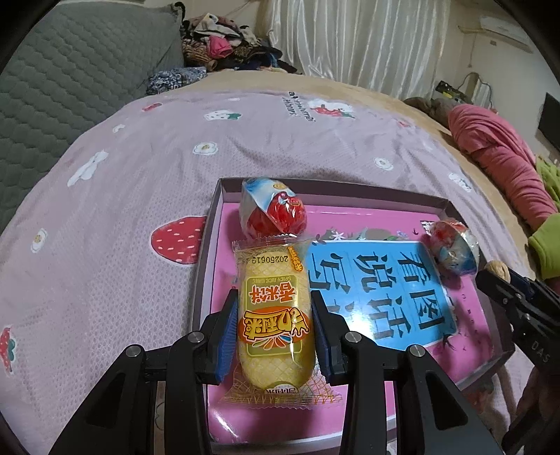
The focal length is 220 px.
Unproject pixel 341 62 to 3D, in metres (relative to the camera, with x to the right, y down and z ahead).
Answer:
(0.677, -1.842, 1.612)

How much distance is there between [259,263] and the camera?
0.391ft

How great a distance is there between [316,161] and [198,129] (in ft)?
0.681

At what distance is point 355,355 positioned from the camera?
6.8 cm

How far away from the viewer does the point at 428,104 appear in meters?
0.995

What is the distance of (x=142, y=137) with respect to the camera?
298 mm

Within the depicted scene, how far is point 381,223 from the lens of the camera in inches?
8.78

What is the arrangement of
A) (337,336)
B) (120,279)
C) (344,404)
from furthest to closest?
(120,279), (344,404), (337,336)

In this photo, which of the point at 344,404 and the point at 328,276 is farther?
the point at 328,276

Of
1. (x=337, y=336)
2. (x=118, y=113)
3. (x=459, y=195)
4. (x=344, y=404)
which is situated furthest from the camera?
(x=118, y=113)

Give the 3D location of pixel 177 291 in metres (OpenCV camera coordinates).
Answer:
(-0.078, 0.041, 0.156)

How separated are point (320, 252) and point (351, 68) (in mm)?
2480

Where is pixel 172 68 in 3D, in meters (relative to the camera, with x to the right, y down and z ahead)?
(-0.577, -0.946, 0.801)

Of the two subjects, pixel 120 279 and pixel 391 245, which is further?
pixel 391 245

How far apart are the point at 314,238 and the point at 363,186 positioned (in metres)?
0.085

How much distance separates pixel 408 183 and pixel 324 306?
27.2 cm

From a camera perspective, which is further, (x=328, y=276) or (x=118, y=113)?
(x=118, y=113)

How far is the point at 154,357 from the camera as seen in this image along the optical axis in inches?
2.65

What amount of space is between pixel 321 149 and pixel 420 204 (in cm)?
16.4

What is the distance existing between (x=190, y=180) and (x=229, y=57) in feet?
4.695

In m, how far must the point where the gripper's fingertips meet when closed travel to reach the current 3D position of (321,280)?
0.057

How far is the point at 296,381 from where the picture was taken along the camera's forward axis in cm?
8.4

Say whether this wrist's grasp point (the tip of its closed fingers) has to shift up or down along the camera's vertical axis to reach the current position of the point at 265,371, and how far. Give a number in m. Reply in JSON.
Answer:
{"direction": "down", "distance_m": 0.025}

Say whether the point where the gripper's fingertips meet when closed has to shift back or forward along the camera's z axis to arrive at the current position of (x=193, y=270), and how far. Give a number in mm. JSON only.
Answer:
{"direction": "forward", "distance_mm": 40}

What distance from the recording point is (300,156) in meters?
0.277

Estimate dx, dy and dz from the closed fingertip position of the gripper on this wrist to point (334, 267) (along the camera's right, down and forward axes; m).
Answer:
(0.051, -0.011, 0.052)

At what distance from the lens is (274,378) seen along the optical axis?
8.4 centimetres
